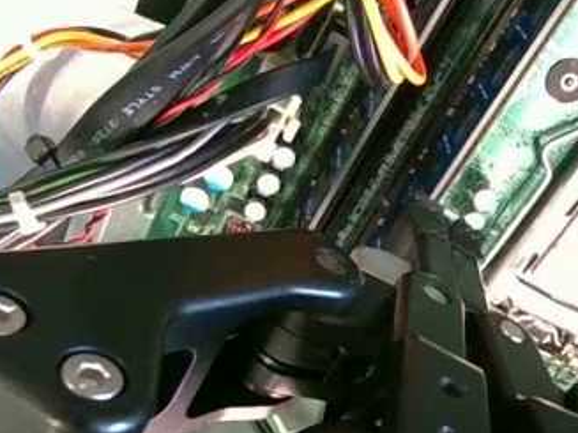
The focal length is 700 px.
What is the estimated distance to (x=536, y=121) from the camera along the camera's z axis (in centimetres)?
18.4

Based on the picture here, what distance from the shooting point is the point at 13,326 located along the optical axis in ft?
0.251

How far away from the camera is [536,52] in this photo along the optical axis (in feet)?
0.529

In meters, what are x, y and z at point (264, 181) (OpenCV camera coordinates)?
(-0.006, -0.009, 0.188)

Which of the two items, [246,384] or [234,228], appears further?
[234,228]

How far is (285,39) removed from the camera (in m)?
0.155

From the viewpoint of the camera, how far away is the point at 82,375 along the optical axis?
74 mm

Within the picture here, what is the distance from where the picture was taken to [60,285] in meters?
0.085

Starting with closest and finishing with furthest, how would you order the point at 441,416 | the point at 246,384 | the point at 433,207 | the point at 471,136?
the point at 441,416 → the point at 246,384 → the point at 433,207 → the point at 471,136

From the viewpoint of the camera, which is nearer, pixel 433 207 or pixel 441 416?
pixel 441 416

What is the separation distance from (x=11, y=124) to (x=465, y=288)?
5.74 inches

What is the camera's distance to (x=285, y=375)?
112 millimetres

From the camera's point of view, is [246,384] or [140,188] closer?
[246,384]

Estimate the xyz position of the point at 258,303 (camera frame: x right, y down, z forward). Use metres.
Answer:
(-0.004, 0.012, 0.101)

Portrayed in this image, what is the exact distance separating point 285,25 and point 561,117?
8.8 cm

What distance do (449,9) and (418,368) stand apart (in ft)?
0.343

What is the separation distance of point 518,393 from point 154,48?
82 mm

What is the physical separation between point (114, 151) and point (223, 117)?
0.021m

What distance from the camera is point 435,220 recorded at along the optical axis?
6.15 inches

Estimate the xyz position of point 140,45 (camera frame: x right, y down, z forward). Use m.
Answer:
(-0.030, -0.034, 0.151)

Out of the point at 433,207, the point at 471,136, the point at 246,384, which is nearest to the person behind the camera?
the point at 246,384

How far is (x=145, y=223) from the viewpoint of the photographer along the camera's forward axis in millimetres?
216

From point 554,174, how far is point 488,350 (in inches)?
3.71
